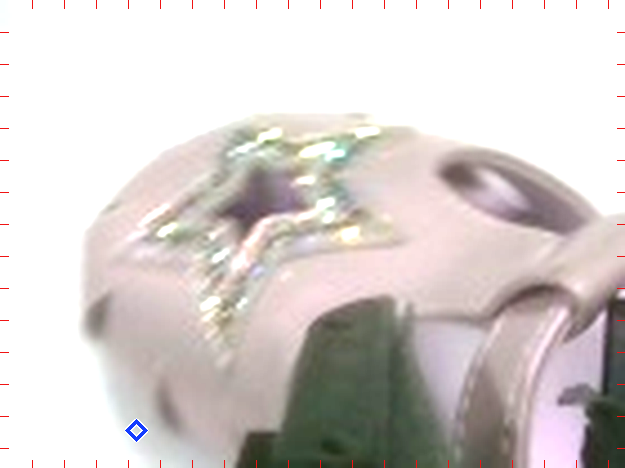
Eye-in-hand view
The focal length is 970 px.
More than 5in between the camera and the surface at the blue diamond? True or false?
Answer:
True
